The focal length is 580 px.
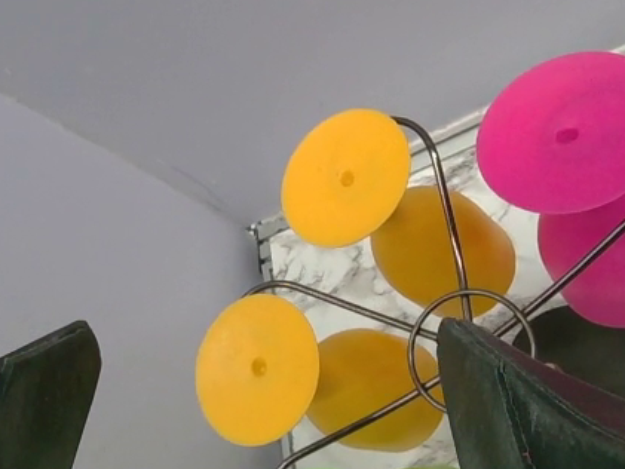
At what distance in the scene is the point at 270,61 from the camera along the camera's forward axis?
1.887 feet

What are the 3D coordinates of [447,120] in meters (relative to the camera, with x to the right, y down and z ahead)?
(0.157, -0.132, 0.688)

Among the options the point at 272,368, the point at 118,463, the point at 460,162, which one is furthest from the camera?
the point at 460,162

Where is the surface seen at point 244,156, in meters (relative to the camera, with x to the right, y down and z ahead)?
(-0.081, -0.092, 0.693)

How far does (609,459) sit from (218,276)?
2.215 feet

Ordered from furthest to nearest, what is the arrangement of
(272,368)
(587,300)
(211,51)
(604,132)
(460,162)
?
(460,162) > (211,51) > (587,300) > (272,368) > (604,132)

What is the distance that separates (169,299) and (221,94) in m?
0.226

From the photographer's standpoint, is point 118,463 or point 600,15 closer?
point 118,463

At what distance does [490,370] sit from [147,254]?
0.562m

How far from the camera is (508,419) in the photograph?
103 millimetres

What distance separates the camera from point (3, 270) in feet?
1.545

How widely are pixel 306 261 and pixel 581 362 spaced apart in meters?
0.339

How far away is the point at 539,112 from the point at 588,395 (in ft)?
0.620

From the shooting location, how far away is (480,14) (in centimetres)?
56.2

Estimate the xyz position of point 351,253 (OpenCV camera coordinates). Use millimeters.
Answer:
(45, 23, 699)

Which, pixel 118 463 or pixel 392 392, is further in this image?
pixel 118 463

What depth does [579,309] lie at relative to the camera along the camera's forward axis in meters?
0.351

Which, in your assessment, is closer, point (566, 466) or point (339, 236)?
point (566, 466)

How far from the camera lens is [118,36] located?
52.0 centimetres

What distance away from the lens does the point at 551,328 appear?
52.8 centimetres

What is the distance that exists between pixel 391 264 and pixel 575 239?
107 millimetres

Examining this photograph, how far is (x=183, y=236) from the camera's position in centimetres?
69.5

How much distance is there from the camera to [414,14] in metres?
0.551
